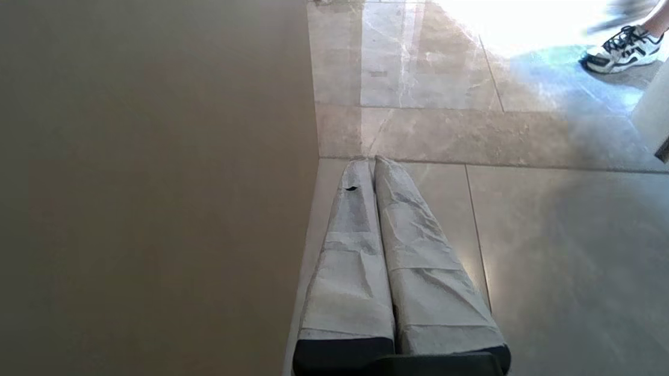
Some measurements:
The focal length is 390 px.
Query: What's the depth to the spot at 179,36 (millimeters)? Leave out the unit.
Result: 282
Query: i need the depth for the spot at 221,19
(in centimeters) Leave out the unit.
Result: 36.3
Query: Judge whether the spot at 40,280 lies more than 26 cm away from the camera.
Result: No.
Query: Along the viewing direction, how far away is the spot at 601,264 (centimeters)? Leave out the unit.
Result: 85.1
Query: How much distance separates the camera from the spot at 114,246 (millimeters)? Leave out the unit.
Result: 219
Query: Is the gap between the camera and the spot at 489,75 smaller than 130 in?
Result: Yes.
